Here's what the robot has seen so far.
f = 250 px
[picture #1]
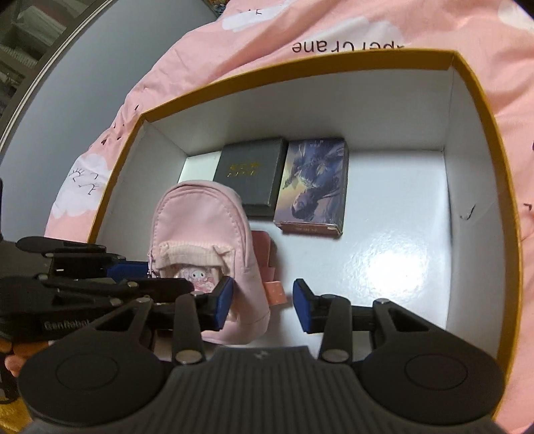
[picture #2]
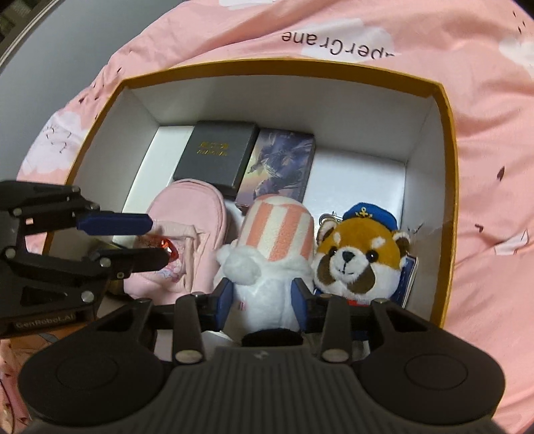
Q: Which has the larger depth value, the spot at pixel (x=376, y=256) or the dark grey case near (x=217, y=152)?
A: Looks like the dark grey case near (x=217, y=152).
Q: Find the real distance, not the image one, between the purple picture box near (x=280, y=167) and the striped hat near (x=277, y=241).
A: Roughly 3.6 inches in a straight line.
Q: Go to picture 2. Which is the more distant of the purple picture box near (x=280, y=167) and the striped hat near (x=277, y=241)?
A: The purple picture box is more distant.
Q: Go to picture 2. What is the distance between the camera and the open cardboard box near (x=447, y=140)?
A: Somewhere near 4.4 inches.
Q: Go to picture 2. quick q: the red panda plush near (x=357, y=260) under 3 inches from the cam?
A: No.
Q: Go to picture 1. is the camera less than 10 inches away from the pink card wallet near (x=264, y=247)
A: Yes.
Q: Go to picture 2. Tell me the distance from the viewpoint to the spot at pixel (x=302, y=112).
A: It's roughly 8.0 inches from the lens.
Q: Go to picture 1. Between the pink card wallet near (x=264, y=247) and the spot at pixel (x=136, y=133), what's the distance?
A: The distance is about 7.1 inches.
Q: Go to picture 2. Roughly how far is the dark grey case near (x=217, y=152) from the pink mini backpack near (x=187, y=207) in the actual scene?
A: That's roughly 2.7 inches.
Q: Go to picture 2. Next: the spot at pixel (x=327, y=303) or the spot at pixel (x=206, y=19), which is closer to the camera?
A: The spot at pixel (x=327, y=303) is in front.
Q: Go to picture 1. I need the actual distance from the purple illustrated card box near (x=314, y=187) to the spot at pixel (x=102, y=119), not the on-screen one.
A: That's roughly 52.5 inches.
